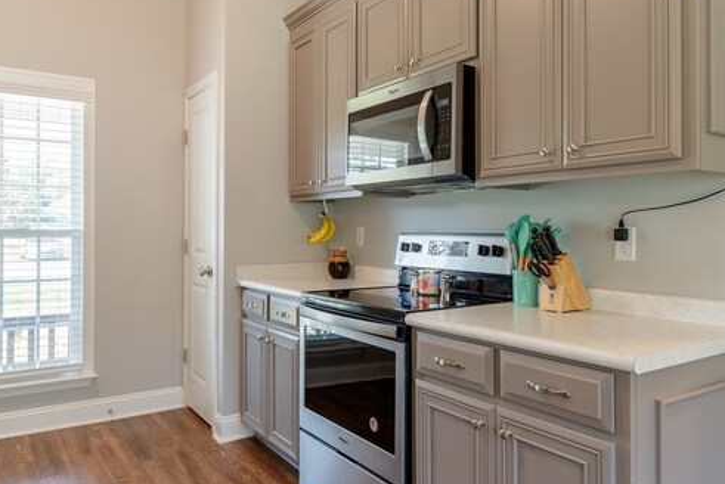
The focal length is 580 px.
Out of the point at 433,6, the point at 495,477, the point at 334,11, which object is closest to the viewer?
the point at 495,477

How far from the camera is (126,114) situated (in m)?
3.62

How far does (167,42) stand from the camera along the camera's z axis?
3760 millimetres

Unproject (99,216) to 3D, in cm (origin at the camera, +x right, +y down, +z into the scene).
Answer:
(-162, -16, 354)

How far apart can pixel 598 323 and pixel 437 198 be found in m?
1.17

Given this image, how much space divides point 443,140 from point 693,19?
91 centimetres

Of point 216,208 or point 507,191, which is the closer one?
point 507,191

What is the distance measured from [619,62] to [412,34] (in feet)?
3.27

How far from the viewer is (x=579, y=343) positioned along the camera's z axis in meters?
1.52

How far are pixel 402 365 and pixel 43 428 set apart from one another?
99.4 inches

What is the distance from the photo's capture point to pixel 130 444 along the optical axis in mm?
3197

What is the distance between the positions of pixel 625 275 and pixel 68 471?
269 centimetres

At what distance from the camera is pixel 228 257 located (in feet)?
10.7

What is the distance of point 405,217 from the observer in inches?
120

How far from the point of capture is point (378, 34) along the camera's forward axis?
268 cm

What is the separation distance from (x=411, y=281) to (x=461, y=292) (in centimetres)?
32

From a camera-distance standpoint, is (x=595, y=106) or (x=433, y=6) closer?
(x=595, y=106)

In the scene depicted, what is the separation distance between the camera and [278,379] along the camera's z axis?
9.53 feet

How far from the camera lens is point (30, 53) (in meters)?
3.32

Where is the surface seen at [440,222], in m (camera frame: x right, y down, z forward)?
(0.37, -0.10, 2.80)

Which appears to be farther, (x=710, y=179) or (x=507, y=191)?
(x=507, y=191)

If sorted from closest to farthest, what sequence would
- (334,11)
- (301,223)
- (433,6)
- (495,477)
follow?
(495,477), (433,6), (334,11), (301,223)

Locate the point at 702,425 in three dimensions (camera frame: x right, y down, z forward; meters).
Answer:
(0.89, 0.48, 1.58)
